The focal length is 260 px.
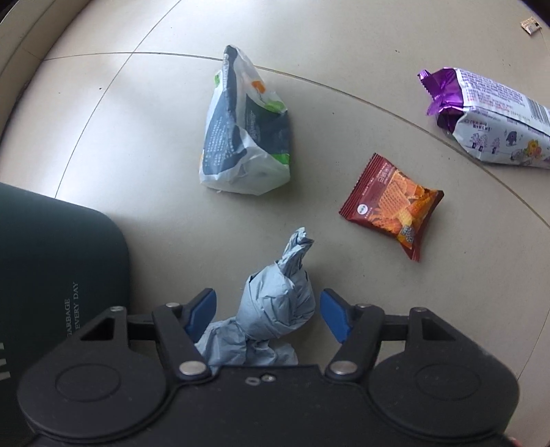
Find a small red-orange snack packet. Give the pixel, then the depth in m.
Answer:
(395, 202), 0.156 m

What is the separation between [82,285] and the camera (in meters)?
0.141

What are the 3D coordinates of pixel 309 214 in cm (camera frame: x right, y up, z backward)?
(2.7, 1.6, -18.4)

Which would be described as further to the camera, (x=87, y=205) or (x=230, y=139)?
(x=87, y=205)

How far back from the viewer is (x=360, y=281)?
6.82 inches

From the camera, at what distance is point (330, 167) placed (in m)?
0.183

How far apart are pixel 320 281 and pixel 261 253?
0.156ft

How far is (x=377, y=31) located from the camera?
0.185 meters

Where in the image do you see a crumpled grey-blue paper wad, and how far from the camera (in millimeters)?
(275, 306), 129 millimeters

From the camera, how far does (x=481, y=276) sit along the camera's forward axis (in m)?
0.153

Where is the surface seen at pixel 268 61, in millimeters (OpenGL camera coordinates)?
(-4, 166, -203)

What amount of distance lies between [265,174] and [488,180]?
185 mm

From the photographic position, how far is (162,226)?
21.0 centimetres

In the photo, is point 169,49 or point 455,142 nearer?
point 455,142

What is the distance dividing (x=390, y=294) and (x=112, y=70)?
42.9cm

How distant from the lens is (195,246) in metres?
0.201

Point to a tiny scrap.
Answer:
(531, 25)

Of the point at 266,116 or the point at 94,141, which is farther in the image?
the point at 94,141

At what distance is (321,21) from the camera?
19.7 centimetres
